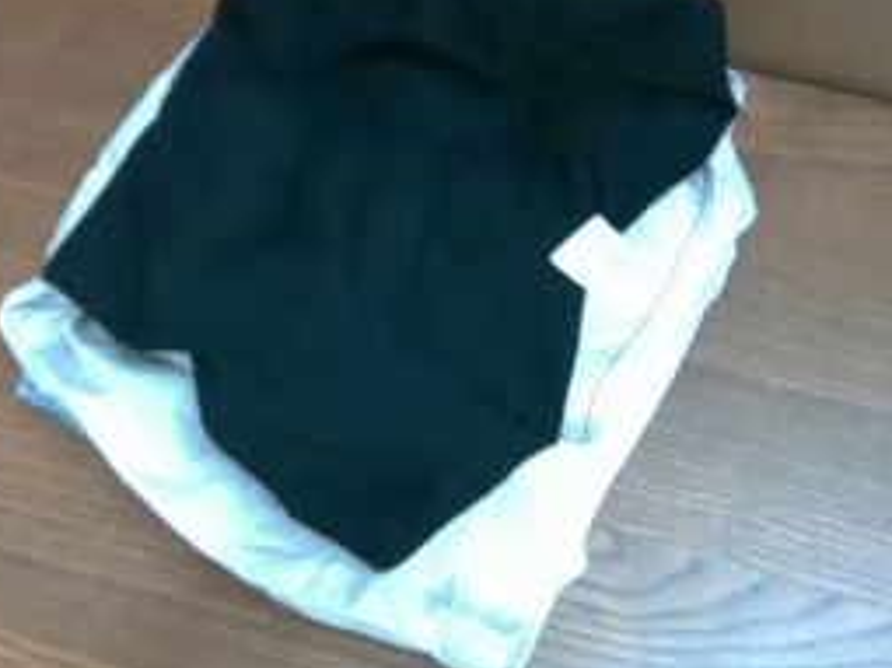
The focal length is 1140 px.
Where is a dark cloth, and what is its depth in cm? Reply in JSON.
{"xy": [439, 103], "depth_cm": 47.9}
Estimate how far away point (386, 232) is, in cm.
45.4
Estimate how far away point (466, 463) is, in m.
0.433
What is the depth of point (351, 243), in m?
0.454
